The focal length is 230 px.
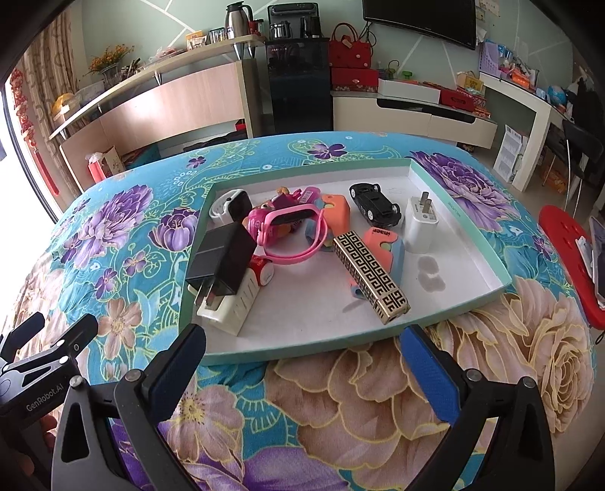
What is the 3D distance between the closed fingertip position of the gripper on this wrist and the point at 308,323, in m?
0.054

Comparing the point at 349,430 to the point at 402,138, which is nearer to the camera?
the point at 349,430

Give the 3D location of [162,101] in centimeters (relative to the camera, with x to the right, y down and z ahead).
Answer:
(-89.3, -101.9, 102.7)

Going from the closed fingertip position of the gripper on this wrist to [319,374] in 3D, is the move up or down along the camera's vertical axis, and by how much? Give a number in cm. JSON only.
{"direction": "down", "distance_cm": 4.7}

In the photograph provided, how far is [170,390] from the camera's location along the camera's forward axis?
66 mm

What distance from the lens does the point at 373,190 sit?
0.826 ft

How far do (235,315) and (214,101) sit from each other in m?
1.470

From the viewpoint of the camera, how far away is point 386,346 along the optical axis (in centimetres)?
16.2

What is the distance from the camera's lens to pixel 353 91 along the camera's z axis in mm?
1121

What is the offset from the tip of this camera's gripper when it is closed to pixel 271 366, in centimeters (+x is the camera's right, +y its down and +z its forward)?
(-2.3, 4.4, 3.1)

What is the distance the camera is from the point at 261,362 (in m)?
0.164

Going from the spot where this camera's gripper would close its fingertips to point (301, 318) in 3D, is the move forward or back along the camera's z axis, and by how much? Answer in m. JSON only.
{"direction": "forward", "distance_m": 0.055}

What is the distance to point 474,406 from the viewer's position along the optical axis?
0.044 m

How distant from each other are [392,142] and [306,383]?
0.427 m

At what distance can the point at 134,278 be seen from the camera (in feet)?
0.737

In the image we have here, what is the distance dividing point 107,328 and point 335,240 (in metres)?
0.257

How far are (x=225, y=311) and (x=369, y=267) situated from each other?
11.1 centimetres

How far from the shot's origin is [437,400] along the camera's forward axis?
0.064 metres

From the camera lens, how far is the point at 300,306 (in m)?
0.191

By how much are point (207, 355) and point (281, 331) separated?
0.063 m

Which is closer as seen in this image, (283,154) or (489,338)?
(489,338)

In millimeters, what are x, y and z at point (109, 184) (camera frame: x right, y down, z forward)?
(-484, -189, 412)

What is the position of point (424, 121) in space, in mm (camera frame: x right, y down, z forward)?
(777, -872, 1122)

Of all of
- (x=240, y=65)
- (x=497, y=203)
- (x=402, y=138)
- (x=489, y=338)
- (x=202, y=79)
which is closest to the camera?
(x=489, y=338)

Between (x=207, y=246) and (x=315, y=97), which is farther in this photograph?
(x=315, y=97)

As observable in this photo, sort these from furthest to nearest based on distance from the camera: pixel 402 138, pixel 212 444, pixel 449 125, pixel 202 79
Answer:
pixel 449 125
pixel 202 79
pixel 402 138
pixel 212 444

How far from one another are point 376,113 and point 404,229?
1252mm
